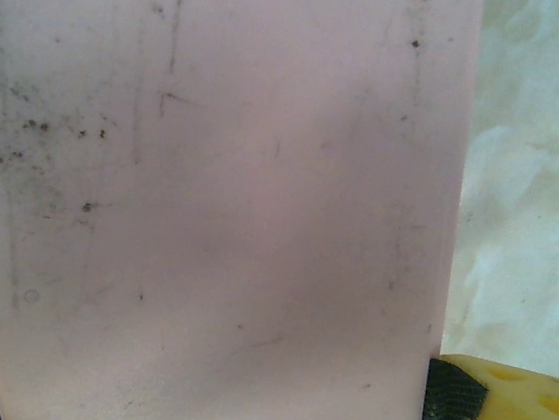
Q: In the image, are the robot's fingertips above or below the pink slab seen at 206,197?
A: Below.
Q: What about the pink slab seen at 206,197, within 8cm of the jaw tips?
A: Yes.
